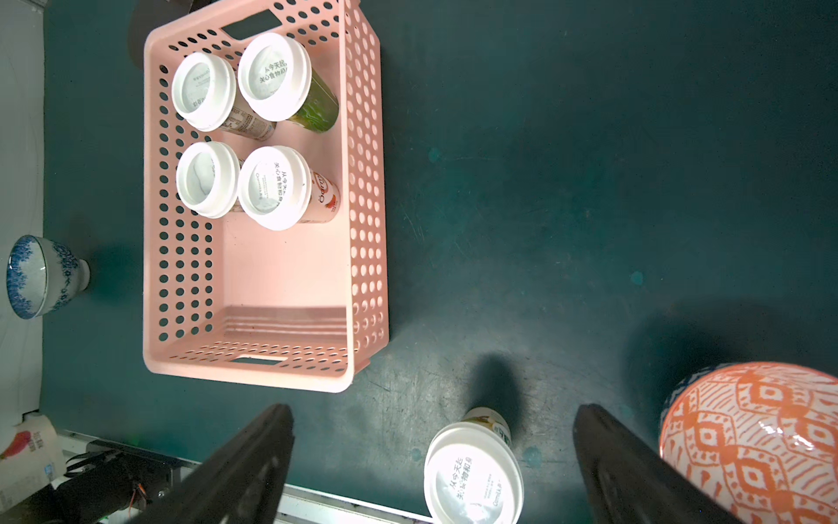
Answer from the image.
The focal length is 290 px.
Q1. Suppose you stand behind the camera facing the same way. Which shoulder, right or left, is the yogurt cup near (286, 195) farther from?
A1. right

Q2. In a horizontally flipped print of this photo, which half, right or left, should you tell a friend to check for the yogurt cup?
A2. right

